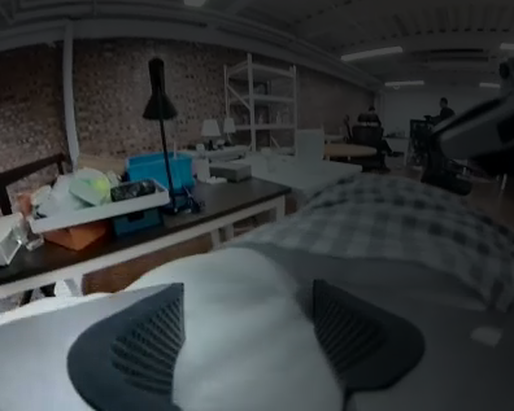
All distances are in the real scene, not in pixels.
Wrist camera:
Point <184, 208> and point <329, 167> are 0.87 metres apart.
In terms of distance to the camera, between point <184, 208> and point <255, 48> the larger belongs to point <255, 48>.
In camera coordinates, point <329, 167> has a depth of 1.13 metres.
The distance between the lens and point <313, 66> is 3.73 metres.
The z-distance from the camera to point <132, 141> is 2.16 metres.
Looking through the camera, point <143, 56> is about 1.89 metres away.
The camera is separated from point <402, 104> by 4.59 metres.
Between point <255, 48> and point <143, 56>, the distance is 1.87 metres.
